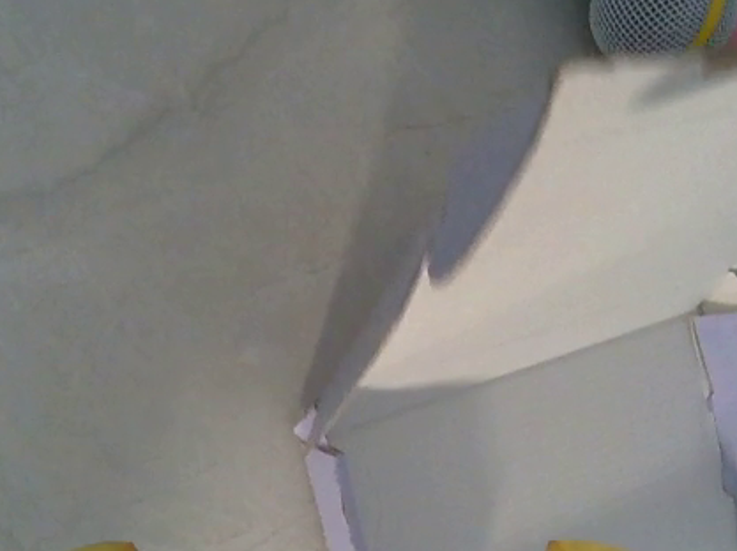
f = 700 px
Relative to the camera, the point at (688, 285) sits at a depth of twenty-eight centimetres.
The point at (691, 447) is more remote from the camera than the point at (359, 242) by six centimetres.
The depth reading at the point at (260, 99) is twenty-five centimetres.
